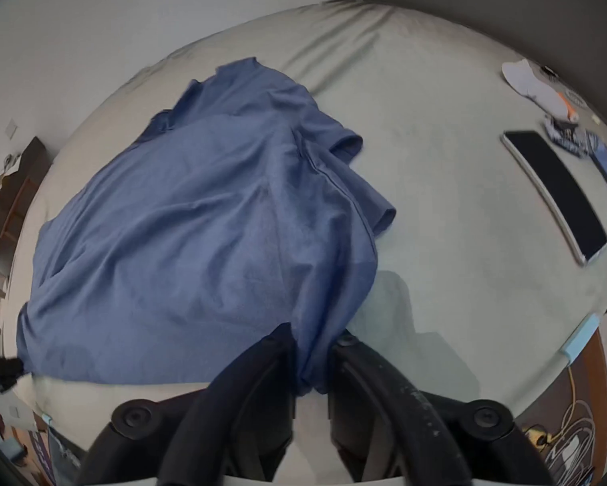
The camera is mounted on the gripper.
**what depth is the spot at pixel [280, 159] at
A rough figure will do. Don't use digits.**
Seventeen centimetres.

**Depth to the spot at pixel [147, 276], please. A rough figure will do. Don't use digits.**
Seventeen centimetres.

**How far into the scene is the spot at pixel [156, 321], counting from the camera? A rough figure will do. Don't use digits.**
Fifteen centimetres.

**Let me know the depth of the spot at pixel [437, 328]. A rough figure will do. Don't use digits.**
Eleven centimetres.

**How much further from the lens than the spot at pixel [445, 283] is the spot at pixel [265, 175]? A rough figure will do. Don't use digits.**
Six centimetres.

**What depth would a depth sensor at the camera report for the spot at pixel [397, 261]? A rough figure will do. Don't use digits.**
Fourteen centimetres.

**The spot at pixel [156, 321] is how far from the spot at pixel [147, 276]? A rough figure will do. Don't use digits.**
Four centimetres.

